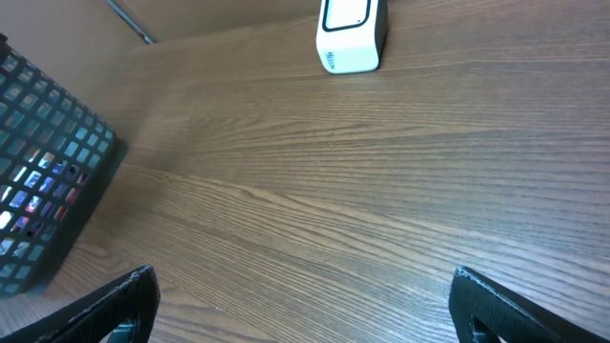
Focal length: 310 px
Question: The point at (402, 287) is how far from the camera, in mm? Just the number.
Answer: 299

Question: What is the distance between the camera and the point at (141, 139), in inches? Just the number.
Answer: 25.9

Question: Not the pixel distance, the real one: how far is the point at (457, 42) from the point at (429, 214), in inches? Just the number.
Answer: 9.9

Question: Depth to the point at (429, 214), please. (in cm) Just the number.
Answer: 32.1

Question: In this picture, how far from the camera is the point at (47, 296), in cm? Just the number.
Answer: 53.9

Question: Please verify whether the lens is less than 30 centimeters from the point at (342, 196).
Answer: No.

